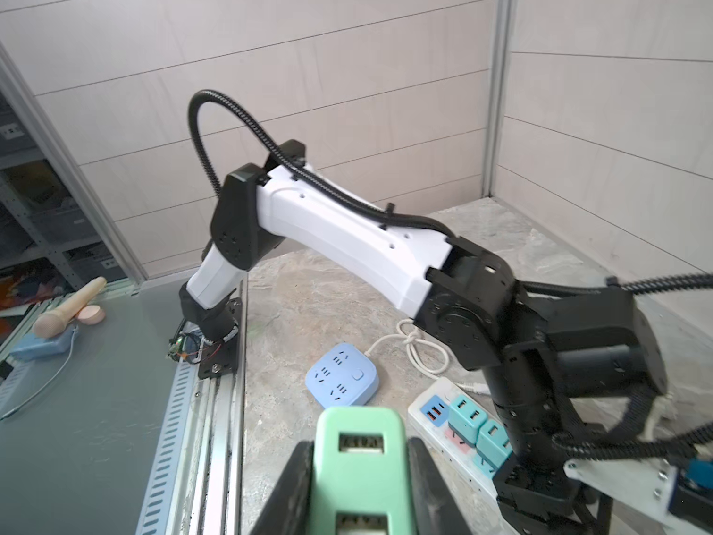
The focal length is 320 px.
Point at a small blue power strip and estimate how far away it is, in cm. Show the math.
Location: (341, 380)
Endpoints: (320, 402), (366, 358)
Size in pixels = √((366 - 320)² + (402 - 358)²) = 64 px
True size ≈ 9.5 cm
Depth = focal length × true size / size in pixels = 320 × 9.5 / 64 = 47.5 cm
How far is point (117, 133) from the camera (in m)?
0.69
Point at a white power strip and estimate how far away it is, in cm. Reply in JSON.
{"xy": [439, 437], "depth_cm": 42.4}
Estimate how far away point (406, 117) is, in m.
0.81
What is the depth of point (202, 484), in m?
0.44
